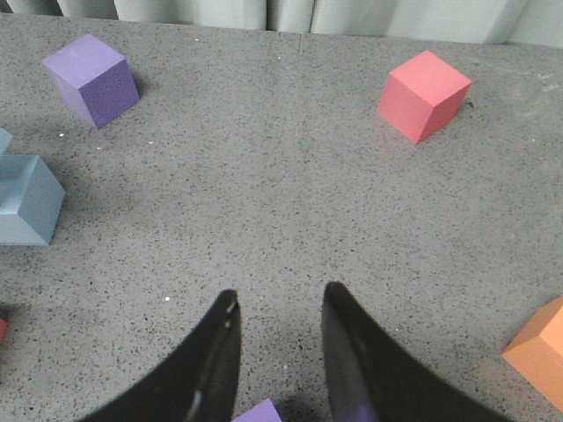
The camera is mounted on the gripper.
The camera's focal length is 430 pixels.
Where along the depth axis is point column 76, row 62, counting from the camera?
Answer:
Approx. 44.1 centimetres.
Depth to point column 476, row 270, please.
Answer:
Approx. 40.2 centimetres.
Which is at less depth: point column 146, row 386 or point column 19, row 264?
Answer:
Point column 146, row 386.
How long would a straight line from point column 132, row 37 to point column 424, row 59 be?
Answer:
Approx. 35.8 centimetres.
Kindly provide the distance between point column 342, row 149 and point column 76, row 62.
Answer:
Approx. 28.7 centimetres.
